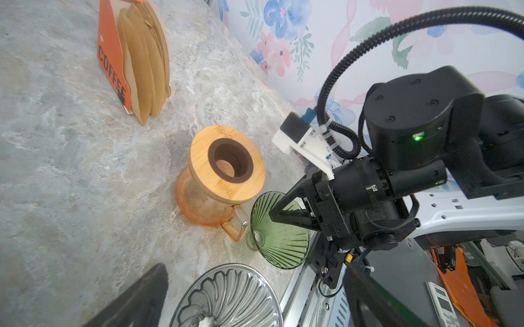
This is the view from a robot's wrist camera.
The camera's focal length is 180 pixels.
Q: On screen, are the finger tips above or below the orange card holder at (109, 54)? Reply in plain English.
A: The finger tips appear below the orange card holder at (109, 54) in the frame.
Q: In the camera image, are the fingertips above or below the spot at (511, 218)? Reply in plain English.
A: The fingertips appear below the spot at (511, 218) in the camera image.
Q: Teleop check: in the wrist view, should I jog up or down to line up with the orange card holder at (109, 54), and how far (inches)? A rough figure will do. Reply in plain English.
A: I'd say 4 inches up.
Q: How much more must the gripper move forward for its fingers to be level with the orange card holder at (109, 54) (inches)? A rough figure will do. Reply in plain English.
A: Around 10 inches to go.
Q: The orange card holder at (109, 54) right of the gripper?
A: no
